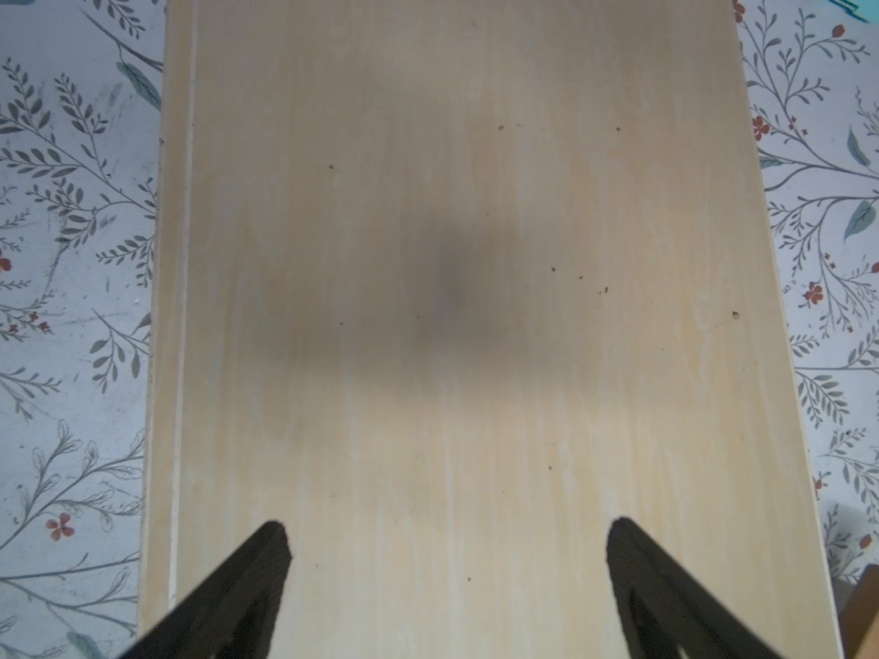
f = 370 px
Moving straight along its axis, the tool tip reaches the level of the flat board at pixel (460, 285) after 0.097 m.
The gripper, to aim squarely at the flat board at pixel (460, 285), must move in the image up.
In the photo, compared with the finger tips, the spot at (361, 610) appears lower.
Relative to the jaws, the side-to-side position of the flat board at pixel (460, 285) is 0.007 m right.
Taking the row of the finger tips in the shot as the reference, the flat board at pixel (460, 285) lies above it.
